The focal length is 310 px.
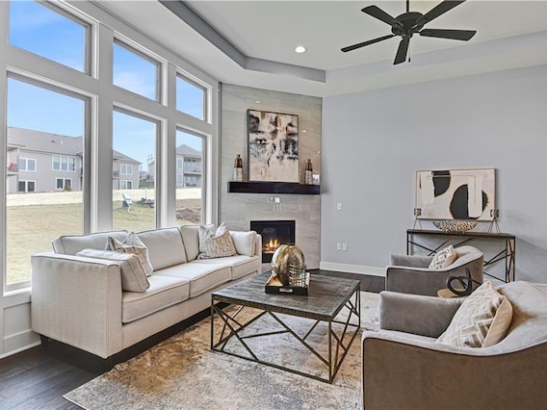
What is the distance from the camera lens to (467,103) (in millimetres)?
4503

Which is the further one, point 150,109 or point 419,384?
point 150,109

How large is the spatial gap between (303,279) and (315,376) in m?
0.72

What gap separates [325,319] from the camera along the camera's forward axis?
6.73ft

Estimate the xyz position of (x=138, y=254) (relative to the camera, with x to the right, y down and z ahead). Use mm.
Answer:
(-1244, 457, 2937)

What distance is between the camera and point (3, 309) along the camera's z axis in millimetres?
2450

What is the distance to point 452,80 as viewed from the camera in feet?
15.0

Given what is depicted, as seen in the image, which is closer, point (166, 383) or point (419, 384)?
point (419, 384)

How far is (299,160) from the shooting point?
5481 mm

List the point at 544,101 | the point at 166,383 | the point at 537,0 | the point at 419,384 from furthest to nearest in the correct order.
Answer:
1. the point at 544,101
2. the point at 537,0
3. the point at 166,383
4. the point at 419,384

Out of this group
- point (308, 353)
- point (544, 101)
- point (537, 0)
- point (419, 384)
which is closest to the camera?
point (419, 384)

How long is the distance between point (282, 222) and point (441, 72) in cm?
329

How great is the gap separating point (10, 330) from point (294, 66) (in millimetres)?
4502

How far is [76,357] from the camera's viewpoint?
2.45 meters

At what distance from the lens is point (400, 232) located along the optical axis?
194 inches

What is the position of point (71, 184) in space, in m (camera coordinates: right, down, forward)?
(-1.99, -0.21, 3.17)

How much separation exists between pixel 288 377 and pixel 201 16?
12.1ft

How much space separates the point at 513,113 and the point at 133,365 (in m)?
5.34

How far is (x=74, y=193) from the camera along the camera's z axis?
3191 millimetres

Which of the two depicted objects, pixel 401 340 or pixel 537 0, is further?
pixel 537 0

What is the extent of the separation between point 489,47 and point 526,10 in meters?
0.64

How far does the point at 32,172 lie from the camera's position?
9.44 feet

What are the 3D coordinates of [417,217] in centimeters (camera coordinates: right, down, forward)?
(222, 20, 477)
